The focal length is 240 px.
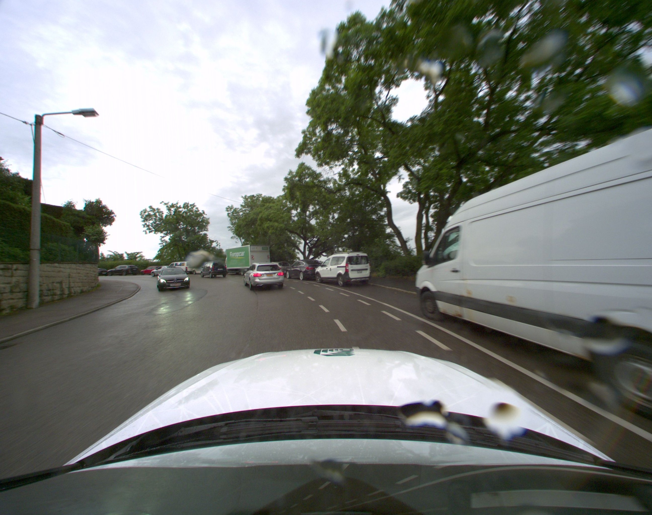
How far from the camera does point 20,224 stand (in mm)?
10245

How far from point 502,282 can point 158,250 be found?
6751 cm

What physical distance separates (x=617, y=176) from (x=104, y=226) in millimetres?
23793

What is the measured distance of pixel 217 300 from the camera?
1038cm

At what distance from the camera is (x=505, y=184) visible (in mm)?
3746

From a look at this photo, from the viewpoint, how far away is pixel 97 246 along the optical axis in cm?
1625

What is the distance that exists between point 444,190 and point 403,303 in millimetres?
4007

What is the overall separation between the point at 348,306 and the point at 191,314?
5035mm

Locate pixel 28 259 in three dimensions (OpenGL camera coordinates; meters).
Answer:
(-12.86, -0.14, -10.37)

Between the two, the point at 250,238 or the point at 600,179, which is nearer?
the point at 600,179

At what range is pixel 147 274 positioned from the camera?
40.1 metres

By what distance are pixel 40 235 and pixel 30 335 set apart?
19.2 feet

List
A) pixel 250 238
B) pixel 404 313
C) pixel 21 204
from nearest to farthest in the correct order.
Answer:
1. pixel 404 313
2. pixel 21 204
3. pixel 250 238

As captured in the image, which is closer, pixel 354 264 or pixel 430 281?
pixel 430 281

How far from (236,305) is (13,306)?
8.30m

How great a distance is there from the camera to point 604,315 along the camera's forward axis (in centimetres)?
243

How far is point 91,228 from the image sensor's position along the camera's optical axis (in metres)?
16.2

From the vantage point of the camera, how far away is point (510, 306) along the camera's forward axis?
350 centimetres

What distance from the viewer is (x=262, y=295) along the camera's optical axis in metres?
11.5

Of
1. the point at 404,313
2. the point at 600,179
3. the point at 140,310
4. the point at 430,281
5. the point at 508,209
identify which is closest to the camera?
the point at 600,179

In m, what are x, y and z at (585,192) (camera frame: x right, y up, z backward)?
(2.76, 0.68, -2.64)

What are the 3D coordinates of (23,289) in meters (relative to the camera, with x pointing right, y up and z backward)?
(-11.91, -1.27, -9.45)

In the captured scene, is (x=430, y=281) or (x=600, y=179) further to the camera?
(x=430, y=281)
